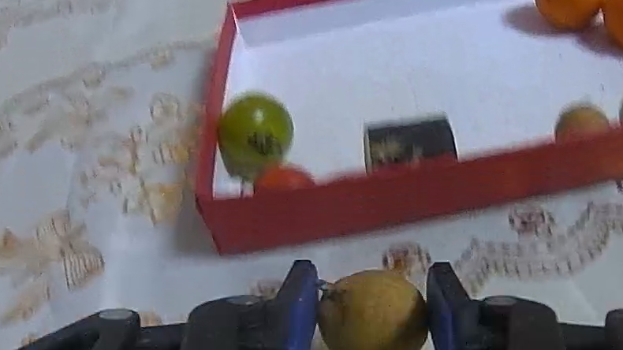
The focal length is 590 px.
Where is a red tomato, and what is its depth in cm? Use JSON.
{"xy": [278, 178], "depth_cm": 22.9}
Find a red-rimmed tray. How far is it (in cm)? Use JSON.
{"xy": [449, 36], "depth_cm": 34.7}
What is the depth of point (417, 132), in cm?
22.4
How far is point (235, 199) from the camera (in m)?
0.213
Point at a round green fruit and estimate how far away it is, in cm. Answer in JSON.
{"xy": [256, 128], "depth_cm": 25.6}
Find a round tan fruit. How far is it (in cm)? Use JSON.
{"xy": [374, 321], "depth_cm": 13.1}
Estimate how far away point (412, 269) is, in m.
0.215
